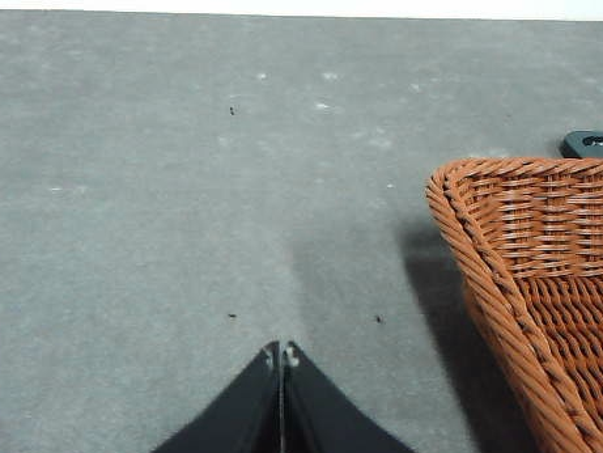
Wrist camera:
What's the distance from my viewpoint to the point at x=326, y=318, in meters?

0.295 meters

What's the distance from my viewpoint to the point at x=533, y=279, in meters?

0.314 meters

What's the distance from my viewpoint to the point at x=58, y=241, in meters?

0.332 meters

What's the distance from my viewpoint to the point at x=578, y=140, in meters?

0.467 meters

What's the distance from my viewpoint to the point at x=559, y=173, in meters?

0.308 meters

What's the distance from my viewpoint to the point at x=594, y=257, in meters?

0.319 meters

